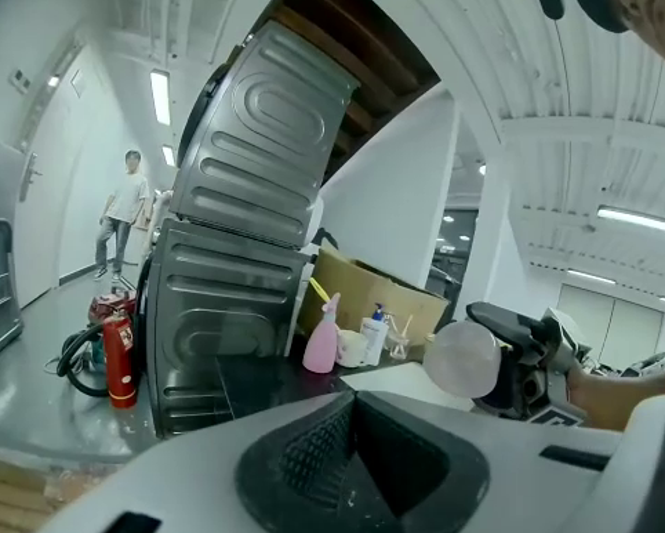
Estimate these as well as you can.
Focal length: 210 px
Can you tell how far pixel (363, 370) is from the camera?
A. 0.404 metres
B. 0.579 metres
B
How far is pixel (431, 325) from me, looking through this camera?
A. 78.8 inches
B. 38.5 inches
B
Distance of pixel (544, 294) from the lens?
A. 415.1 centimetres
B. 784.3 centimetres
A
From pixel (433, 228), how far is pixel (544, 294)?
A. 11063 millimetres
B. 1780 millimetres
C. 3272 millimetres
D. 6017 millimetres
D
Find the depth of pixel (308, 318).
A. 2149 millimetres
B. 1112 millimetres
B
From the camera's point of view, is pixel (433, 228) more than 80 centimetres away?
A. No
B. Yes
B
